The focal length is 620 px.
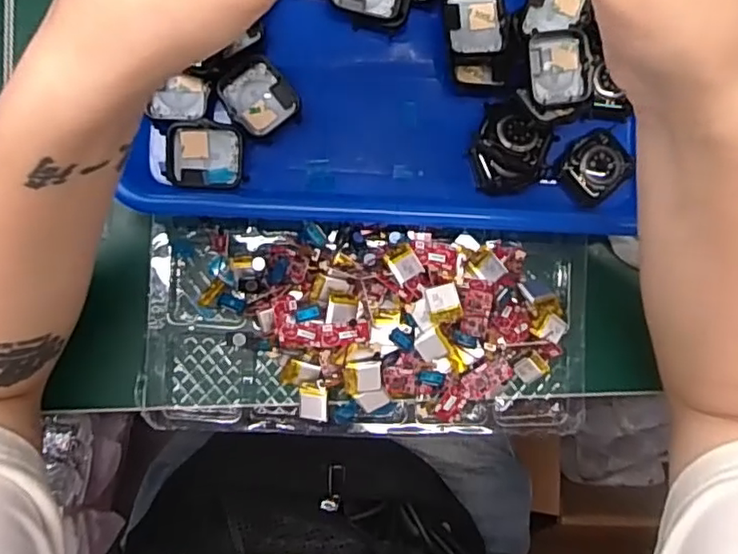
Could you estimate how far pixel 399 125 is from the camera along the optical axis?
1.217 feet

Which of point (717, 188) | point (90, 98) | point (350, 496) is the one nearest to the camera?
point (90, 98)

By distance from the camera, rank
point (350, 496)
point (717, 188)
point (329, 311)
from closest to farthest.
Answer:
point (717, 188) < point (329, 311) < point (350, 496)

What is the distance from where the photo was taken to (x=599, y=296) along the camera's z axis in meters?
0.40

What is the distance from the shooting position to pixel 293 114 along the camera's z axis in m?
0.36

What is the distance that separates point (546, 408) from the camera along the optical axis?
1.268 feet

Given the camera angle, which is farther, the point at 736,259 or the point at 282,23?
the point at 282,23

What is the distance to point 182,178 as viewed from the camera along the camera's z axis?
358mm

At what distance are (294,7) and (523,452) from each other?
663 millimetres

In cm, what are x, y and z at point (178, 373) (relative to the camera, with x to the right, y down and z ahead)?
(-11.4, 5.8, 37.2)

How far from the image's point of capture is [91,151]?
216mm

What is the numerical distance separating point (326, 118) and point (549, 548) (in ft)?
2.22

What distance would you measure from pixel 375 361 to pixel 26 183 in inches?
8.10

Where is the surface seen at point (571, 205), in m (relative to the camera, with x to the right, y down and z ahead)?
(0.122, -0.043, 0.375)

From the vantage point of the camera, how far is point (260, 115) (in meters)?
0.36

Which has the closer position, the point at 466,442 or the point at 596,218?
the point at 596,218

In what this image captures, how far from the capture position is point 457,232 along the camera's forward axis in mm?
374

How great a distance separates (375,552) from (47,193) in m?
0.31

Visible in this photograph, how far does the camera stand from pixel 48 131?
19.5cm

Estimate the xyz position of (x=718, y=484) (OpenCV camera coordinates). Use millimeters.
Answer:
(167, 99, 297)

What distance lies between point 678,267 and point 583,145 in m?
0.12

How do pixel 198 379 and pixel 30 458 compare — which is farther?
pixel 198 379

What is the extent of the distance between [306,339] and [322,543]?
0.530 ft
